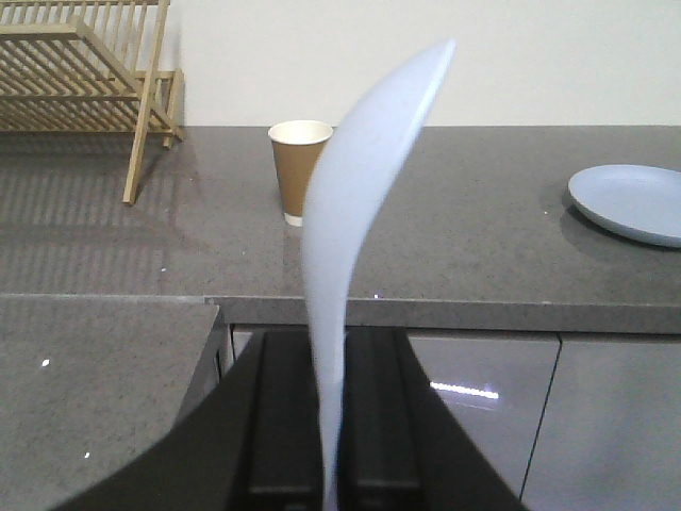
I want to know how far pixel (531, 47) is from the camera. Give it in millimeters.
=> Approximately 1023 millimeters
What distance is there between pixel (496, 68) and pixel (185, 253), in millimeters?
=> Approximately 723 millimeters
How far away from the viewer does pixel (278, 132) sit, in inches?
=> Approximately 29.0 inches
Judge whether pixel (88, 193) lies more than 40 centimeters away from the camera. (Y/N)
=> Y
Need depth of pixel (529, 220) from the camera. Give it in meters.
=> Approximately 0.751 meters
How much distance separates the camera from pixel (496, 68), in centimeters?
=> Approximately 104.7 centimeters
